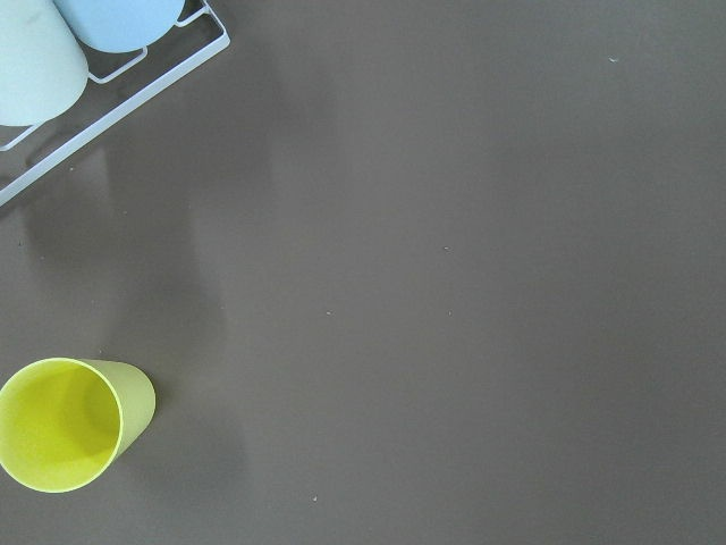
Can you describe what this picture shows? A yellow cup stands on a grey-brown surface at the lower left, while part of a white rack holding two pale blue cup-like items shows in the top left corner.
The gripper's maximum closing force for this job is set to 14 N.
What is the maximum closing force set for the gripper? The maximum closing force is 14 N.
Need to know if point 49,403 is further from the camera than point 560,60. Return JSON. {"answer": false}
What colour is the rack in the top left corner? The rack is white.
